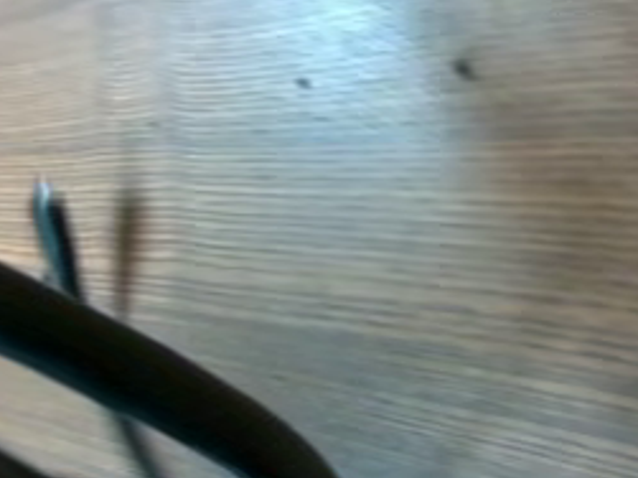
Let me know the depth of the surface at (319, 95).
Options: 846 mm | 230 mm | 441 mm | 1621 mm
230 mm
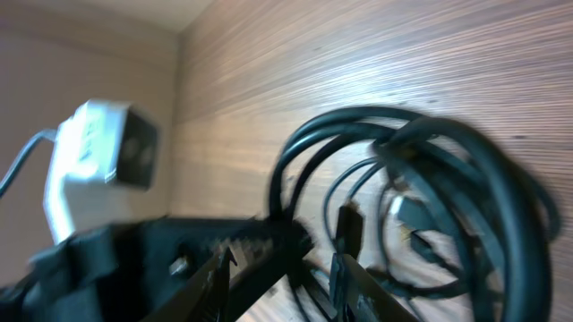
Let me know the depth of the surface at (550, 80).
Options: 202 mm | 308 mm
202 mm
